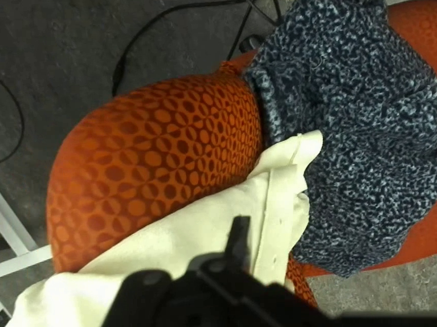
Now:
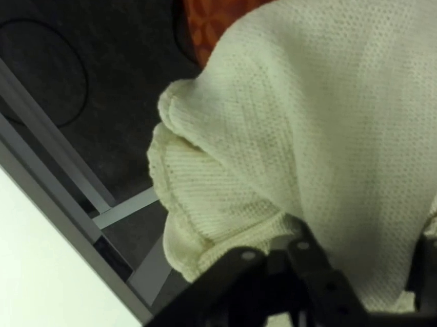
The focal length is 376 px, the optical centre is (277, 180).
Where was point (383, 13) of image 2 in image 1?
hidden
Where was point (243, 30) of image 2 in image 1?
[60, 287]
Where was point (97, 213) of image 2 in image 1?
[13, 254]
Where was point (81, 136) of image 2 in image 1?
[9, 176]
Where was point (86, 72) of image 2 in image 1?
[23, 119]
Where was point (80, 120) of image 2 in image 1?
[11, 161]
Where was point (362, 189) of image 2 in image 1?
out of view
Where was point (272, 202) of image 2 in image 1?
out of view
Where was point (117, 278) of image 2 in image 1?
out of view
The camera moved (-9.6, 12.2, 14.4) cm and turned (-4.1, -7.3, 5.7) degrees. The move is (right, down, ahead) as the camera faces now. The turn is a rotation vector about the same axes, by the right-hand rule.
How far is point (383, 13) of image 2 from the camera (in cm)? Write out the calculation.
In image 1: hidden, so can't triangulate
Depth by eye ≈ 13.3 cm
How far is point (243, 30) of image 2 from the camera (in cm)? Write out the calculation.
In image 1: (60, 287)
Lens distortion: small
Corrected for the turn = (60, 287) rotated by (4.1, 7.3, -5.7) degrees = (132, 270)
Shift in y = 270 - 30 = 240 px
Pixels from centre = 270 - 180 = 90 px
Depth = (focal length × move down - pixels from centre × move ahead) / shift = (376 × 12.2 - 90 × 14.4) / 240 = (4587.2 - 1296) / 240 = 3291.2 / 240 = 13.7 cm
